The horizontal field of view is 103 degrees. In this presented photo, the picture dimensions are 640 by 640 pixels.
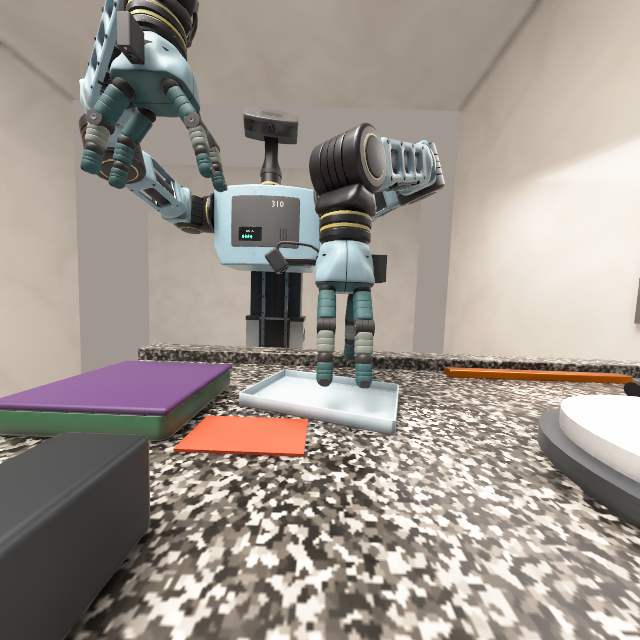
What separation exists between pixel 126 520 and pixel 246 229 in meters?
0.716

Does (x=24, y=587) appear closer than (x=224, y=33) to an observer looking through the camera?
Yes

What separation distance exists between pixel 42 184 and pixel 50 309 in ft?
3.040

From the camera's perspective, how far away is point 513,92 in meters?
1.448

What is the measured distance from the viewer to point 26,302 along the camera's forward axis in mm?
1786

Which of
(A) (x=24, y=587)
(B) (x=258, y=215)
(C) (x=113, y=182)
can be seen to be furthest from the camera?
(B) (x=258, y=215)

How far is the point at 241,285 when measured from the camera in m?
3.195

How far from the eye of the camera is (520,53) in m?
1.405

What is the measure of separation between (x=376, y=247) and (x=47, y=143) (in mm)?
3055

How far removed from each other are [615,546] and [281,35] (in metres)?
2.306

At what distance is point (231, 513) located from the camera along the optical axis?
0.405 feet

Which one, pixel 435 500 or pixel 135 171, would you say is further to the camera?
pixel 135 171

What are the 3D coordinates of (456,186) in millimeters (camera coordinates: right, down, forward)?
(1112, -1087, 2046)

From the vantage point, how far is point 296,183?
3.102 m

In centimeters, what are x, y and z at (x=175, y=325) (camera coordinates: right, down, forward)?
(-186.3, 7.1, 323.8)

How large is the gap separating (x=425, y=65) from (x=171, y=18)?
2114 mm

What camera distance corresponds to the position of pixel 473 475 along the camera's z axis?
0.517 ft

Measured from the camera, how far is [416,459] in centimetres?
17.2

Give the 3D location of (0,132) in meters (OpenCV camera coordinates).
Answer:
(-2.050, -1.203, 1.612)

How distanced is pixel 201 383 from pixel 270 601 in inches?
6.98

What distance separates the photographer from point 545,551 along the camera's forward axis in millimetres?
109

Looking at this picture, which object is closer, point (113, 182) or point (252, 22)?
point (113, 182)

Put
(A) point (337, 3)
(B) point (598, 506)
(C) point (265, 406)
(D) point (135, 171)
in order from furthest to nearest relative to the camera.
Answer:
(A) point (337, 3) > (D) point (135, 171) > (C) point (265, 406) > (B) point (598, 506)
